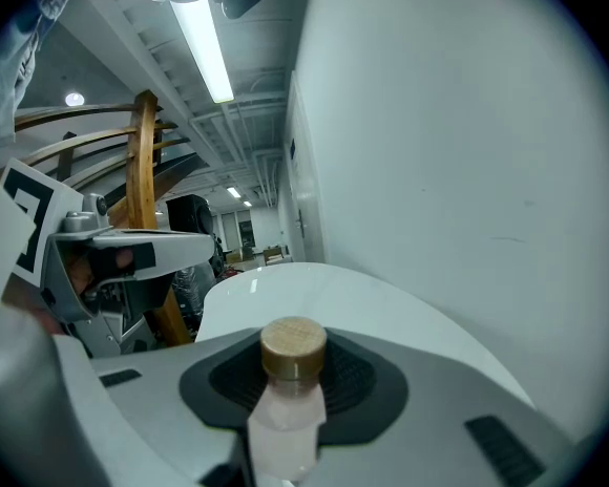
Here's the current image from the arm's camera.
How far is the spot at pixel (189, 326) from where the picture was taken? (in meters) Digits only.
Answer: 0.929
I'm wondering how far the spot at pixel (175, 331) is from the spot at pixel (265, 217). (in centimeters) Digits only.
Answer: 278.5
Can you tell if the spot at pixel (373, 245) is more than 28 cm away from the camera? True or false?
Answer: true
